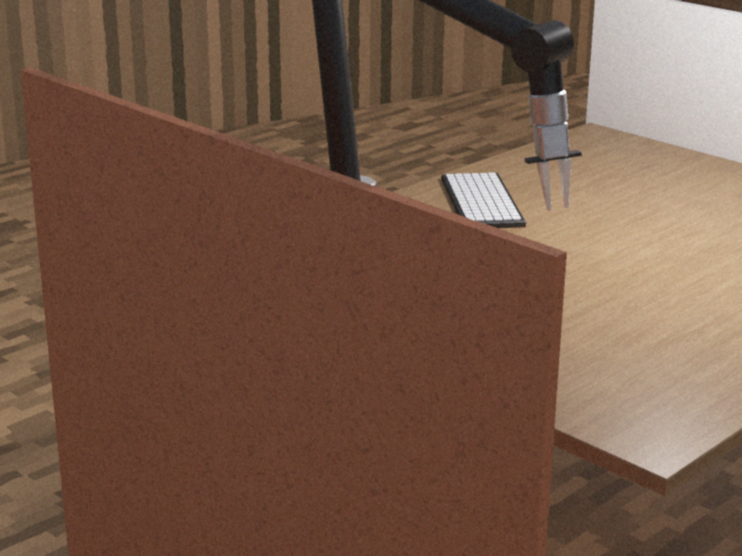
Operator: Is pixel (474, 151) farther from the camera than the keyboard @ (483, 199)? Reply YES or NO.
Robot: YES.
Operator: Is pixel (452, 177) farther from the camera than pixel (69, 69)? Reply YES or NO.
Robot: NO.
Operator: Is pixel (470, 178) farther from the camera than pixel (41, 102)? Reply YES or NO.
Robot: YES.
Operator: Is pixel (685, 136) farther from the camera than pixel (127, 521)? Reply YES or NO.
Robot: YES.
